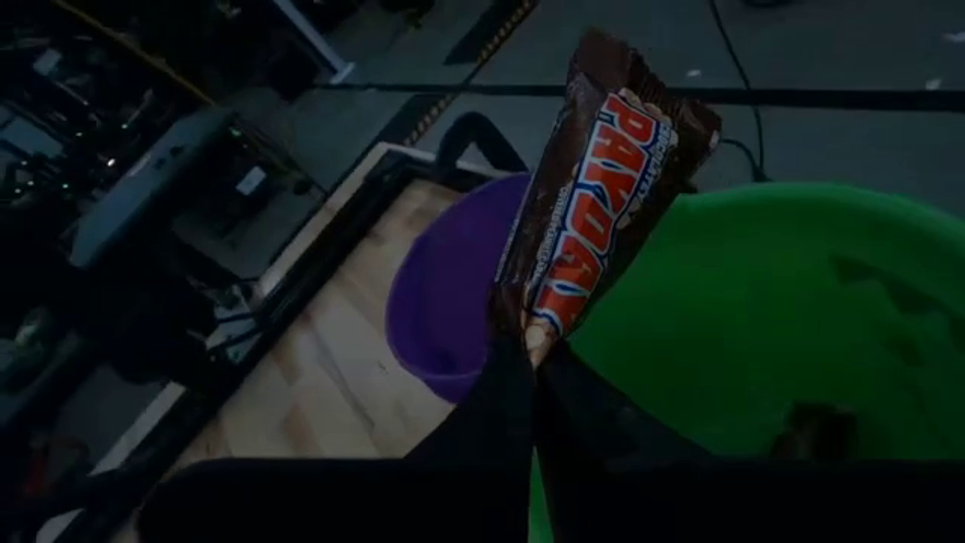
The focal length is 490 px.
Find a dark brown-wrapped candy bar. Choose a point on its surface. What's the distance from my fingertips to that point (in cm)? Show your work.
Where the fingertips would meet: at (535, 358), depth ≈ 10.9 cm
Dark brown-wrapped candy bar: at (631, 144), depth ≈ 10.3 cm
Forward = object depth - fingertip depth = 10.3 - 10.9 = -0.6 cm
Right of the fingertips ≈ 2.0 cm
Down from the fingertips ≈ -4.6 cm
Distance = √(forward² + right² + down²) = √((-0.6)² + 2.0² + (-4.6)²) = 5.1 cm
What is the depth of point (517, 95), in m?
2.446
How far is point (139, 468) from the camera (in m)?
0.584
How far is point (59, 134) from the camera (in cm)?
338.6
